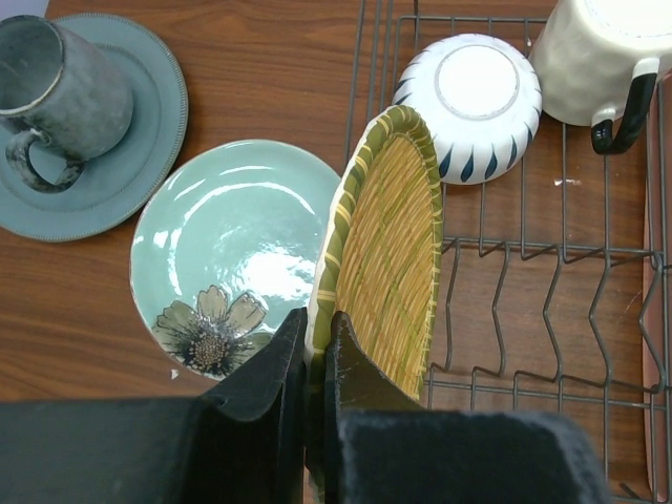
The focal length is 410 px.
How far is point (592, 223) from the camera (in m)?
0.33
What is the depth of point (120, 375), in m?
0.34
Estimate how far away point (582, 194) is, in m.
0.33
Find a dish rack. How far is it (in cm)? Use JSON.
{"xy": [547, 312], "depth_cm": 31.7}
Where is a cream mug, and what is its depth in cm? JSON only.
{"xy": [601, 57], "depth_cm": 24.9}
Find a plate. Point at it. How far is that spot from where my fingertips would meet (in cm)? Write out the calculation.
Where the fingertips would meet: at (320, 323), depth ~ 14.8 cm
Plate: at (229, 233), depth ~ 34.6 cm
Ahead = object depth - fingertip depth = 34.6 - 14.8 = 19.8 cm
Right of the fingertips ~ -8.8 cm
Down from the fingertips ~ -4.3 cm
Total distance = sqrt(ahead**2 + right**2 + down**2) = sqrt(19.8**2 + (-8.8)**2 + (-4.3)**2) = 22.1 cm
